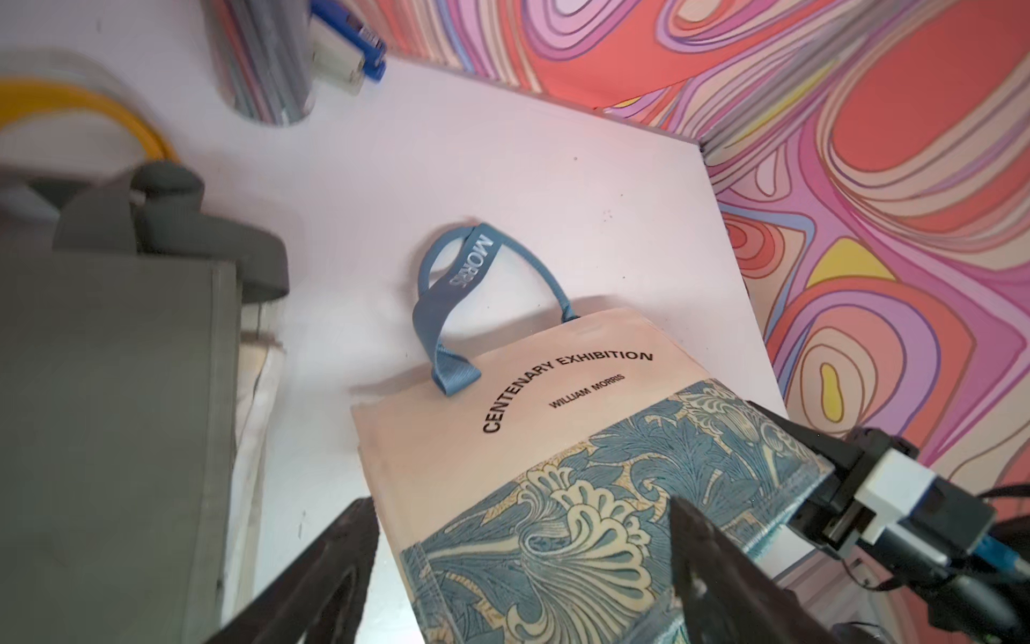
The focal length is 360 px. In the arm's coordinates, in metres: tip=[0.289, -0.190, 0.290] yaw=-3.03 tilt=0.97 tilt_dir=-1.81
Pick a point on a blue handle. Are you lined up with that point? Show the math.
Blue handle: pixel (456, 372)
Spot straight below the gripper: (407, 500)
Error right in the picture ≈ 0.040 m
Error up in the picture ≈ 0.092 m
Picture right, in the arm's axes = (cos(yaw), sin(yaw)) = (cos(-3.03), sin(-3.03)) = (-0.994, -0.111)
Picture up, in the arm's axes = (-sin(yaw), cos(yaw)) = (0.111, -0.994)
Move = error right × picture right + error up × picture up = 0.040 × (-0.994, -0.111) + 0.092 × (0.111, -0.994) = (-0.030, -0.096) m
Goal = tip + move = (0.289, -0.190) + (-0.030, -0.096) = (0.259, -0.286) m
Distance to move = √((-0.030)² + (-0.096)²) = 0.101 m
Lined up (within 0.02 m)? 0.101 ≥ 0.02, so no
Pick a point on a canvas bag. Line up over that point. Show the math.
Canvas bag: pixel (523, 475)
Spot straight below the gripper: (407, 500)
Error right in the picture ≈ 0.065 m
Error up in the picture ≈ 0.014 m
Picture right, in the arm's axes = (cos(yaw), sin(yaw)) = (cos(-3.03), sin(-3.03)) = (-0.994, -0.111)
Picture up, in the arm's axes = (-sin(yaw), cos(yaw)) = (0.111, -0.994)
Move = error right × picture right + error up × picture up = 0.065 × (-0.994, -0.111) + 0.014 × (0.111, -0.994) = (-0.063, -0.021) m
Goal = tip + move = (0.289, -0.190) + (-0.063, -0.021) = (0.226, -0.211) m
Distance to move = √((-0.063)² + (-0.021)²) = 0.066 m
Lined up already (within 0.02 m)? 0.066 ≥ 0.02, so no
